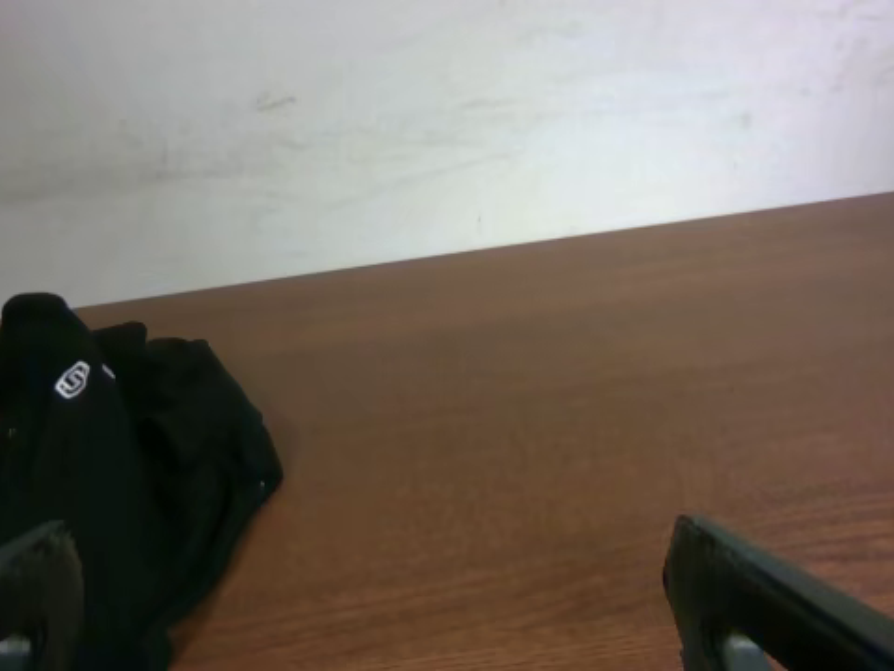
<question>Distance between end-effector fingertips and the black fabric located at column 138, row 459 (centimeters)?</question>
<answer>26.8 cm</answer>
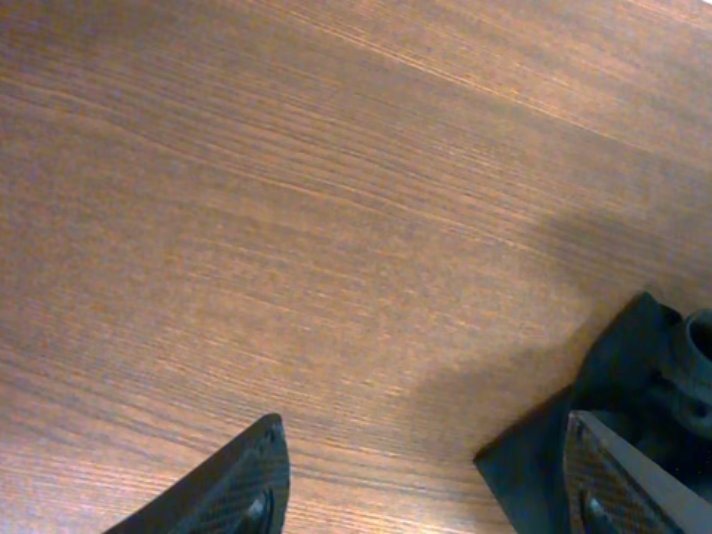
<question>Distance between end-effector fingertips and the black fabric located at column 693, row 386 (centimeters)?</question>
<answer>24.7 cm</answer>
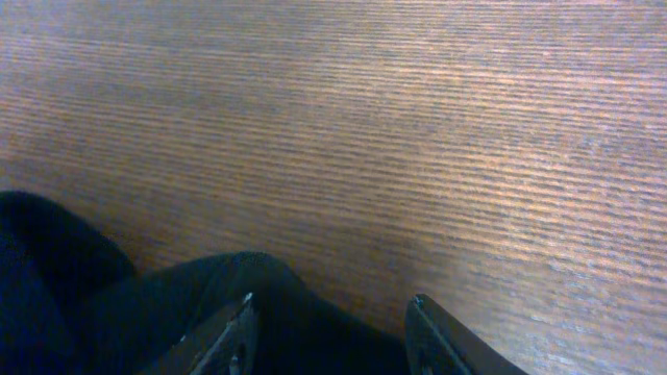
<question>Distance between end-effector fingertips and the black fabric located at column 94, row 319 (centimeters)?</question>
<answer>7.7 cm</answer>
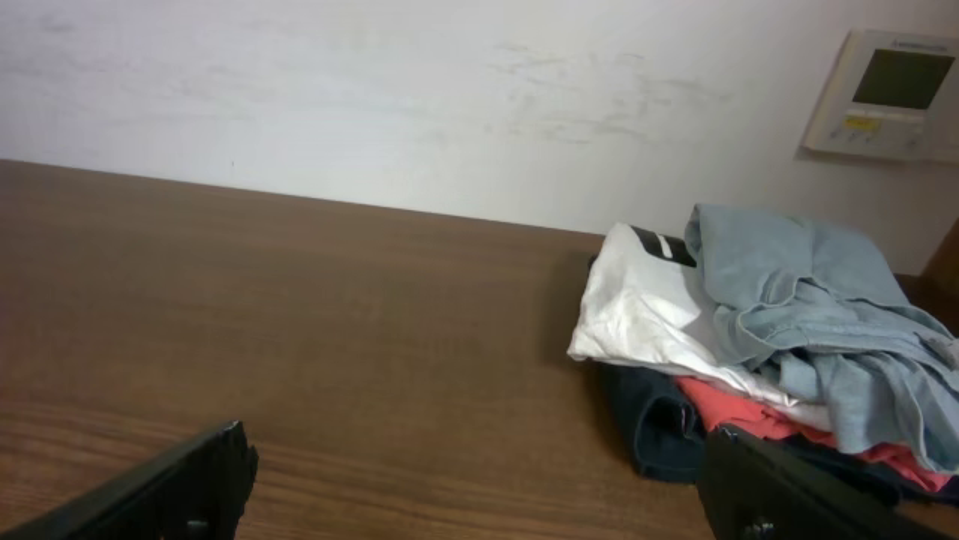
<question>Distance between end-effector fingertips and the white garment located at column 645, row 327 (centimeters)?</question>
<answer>26.2 cm</answer>
